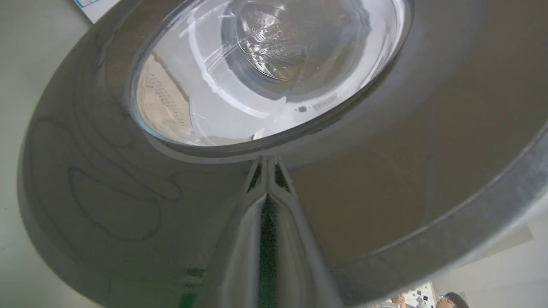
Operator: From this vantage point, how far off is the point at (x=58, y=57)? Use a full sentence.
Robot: Relative to the camera, the point at (x=58, y=57) sits at a depth of 42.7 centimeters.
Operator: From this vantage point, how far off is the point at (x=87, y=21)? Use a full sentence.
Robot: Relative to the camera, the point at (x=87, y=21) sits at a depth of 46.6 centimeters.
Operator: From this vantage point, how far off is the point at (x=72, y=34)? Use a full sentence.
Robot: Relative to the camera, the point at (x=72, y=34) sits at a depth of 44.6 centimeters.
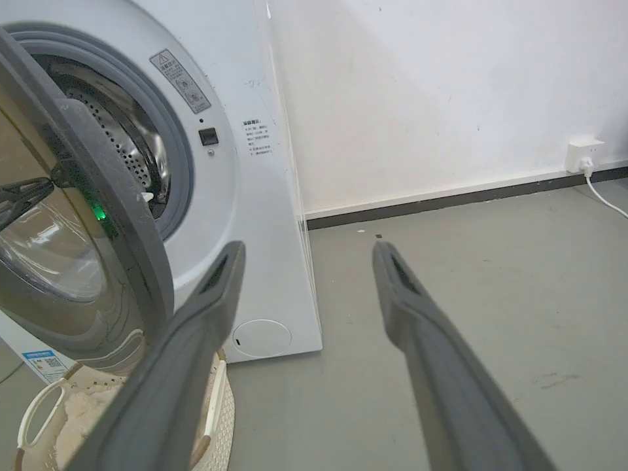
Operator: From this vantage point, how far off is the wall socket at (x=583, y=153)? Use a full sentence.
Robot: Relative to the camera, the wall socket at (x=583, y=153) sits at a depth of 101.4 centimeters.
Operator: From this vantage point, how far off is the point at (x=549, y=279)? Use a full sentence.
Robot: Relative to the camera, the point at (x=549, y=279) sits at a depth of 77.7 centimeters.
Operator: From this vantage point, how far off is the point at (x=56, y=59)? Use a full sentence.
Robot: Relative to the camera, the point at (x=56, y=59) sits at a depth of 37.3 centimeters.
